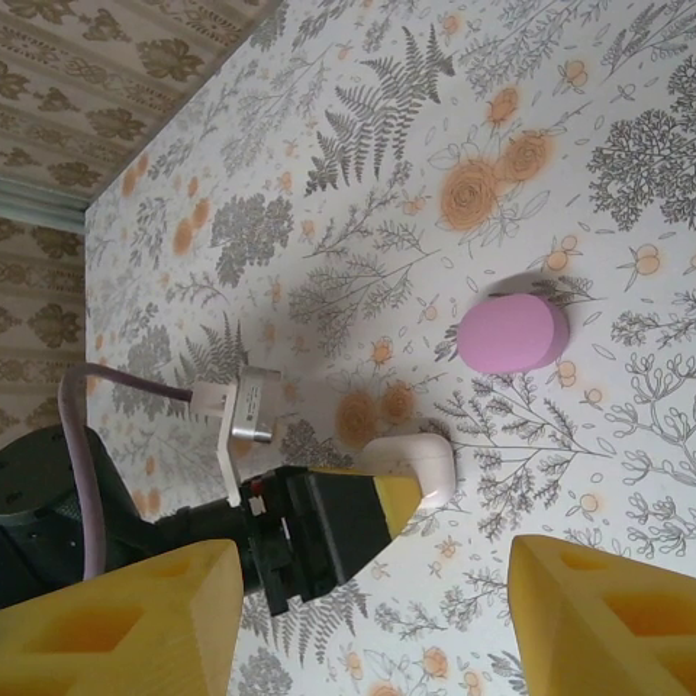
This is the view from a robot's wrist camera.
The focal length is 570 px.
Query: Say whether the earbud at (512,331) is less than 6.9 inches from the pincer tips.
1: No
2: Yes
Result: 1
Query: Fingertips to the case at (421,461), what's the distance?
1: 7.1 inches
2: 9.9 inches
3: 19.4 inches
4: 13.9 inches
Result: 2
